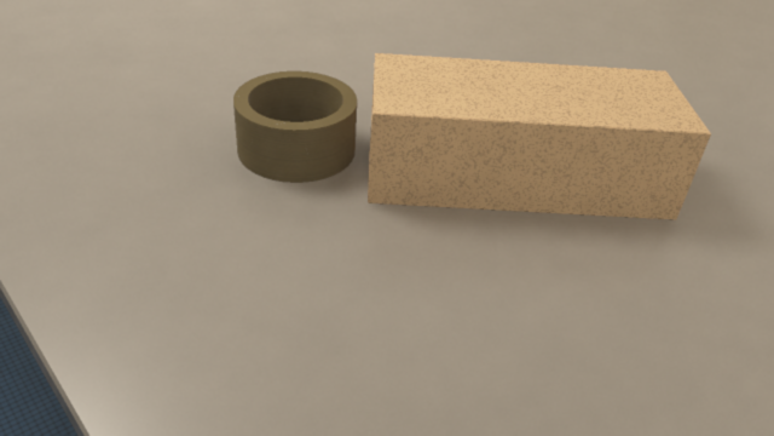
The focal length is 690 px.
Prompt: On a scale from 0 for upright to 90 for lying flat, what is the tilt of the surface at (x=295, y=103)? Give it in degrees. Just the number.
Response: 0

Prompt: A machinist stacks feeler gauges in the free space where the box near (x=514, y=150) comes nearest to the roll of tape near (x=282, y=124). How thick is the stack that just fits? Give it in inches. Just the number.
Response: 0.5

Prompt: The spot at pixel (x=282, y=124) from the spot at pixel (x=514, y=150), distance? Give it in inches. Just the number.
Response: 6.8

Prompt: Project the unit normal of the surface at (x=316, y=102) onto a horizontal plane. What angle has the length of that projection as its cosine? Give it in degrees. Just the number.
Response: 0

